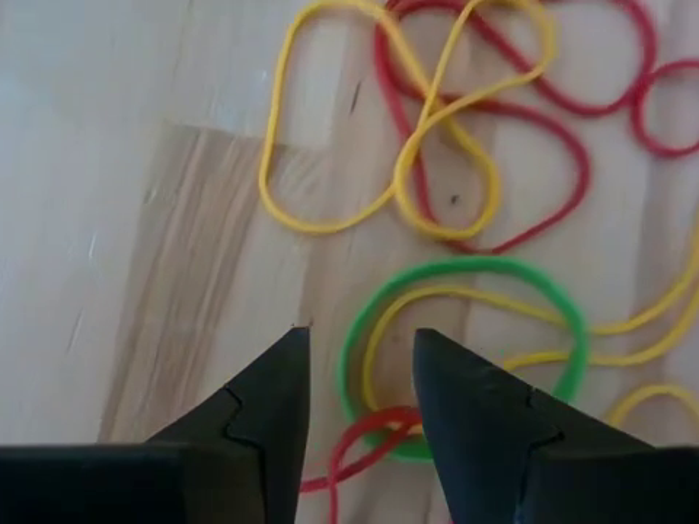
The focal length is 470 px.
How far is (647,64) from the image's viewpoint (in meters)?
0.13

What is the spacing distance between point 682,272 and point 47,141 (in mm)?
168

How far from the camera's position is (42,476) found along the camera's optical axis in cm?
3.3

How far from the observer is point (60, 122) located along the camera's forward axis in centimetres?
11.3

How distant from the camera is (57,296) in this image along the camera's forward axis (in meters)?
0.11

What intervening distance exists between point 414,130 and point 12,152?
0.331 feet

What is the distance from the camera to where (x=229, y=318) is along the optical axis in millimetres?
115

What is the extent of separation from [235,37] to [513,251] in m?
0.09

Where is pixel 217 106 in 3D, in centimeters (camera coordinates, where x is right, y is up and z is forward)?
(-3.4, 3.9, 11.8)

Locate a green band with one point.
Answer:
(469, 265)

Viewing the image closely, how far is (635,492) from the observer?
0.04 metres

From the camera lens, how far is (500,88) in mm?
126

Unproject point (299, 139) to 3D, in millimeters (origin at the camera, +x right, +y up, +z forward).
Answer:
(-13, 31, 120)

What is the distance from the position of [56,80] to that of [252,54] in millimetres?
50

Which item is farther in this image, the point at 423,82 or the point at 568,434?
the point at 423,82

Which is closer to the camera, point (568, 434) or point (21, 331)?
point (568, 434)

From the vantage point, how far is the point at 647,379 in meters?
0.13

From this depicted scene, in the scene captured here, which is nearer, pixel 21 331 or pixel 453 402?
pixel 453 402
